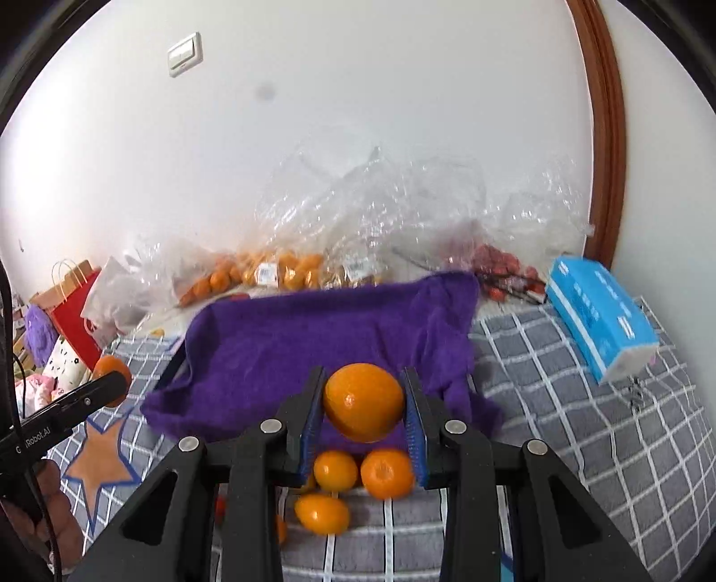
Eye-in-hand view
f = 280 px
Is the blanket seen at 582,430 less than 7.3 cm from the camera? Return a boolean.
False
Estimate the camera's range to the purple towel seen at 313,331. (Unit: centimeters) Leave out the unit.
34.1
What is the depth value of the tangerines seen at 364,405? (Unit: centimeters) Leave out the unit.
9.5
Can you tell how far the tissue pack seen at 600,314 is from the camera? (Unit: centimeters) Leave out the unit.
20.0
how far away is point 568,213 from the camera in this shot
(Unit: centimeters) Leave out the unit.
32.0
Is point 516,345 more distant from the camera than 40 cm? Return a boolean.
False
